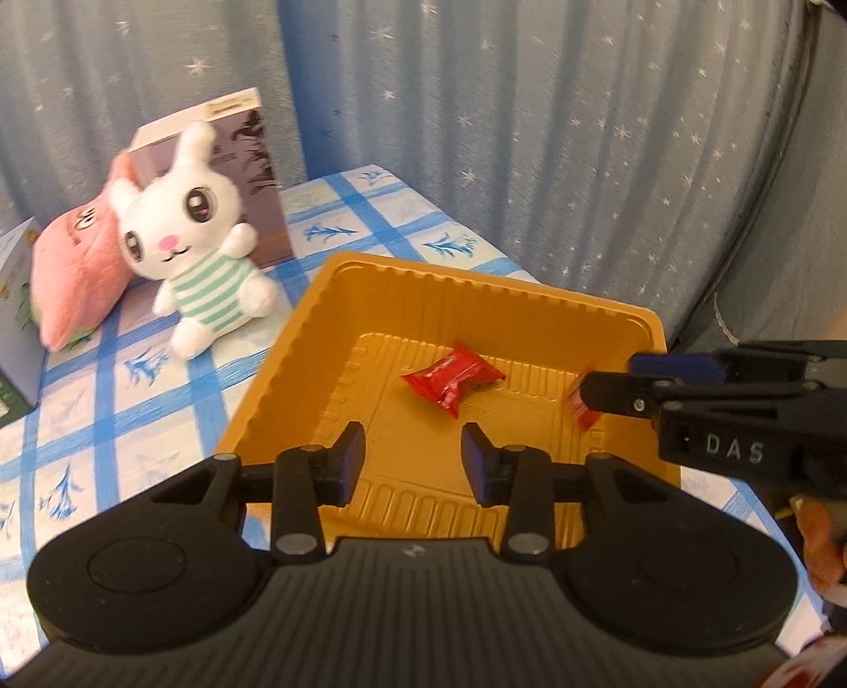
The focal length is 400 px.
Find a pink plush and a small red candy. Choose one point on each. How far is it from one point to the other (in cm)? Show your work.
Pink plush: pixel (80, 271), depth ≈ 30.1 cm
Small red candy: pixel (460, 371), depth ≈ 28.4 cm
Difference across the image ≈ 39.3 cm
Depth difference = 30.1 - 28.4 = 1.7 cm
Straight-line distance = sqrt(difference across the image^2 + depth difference^2) = sqrt(39.3^2 + 1.7^2) = 39.3 cm
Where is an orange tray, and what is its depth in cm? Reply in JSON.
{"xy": [371, 321], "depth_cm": 33.9}
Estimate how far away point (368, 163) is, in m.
0.613
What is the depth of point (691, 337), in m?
1.091
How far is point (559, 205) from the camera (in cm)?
77.8
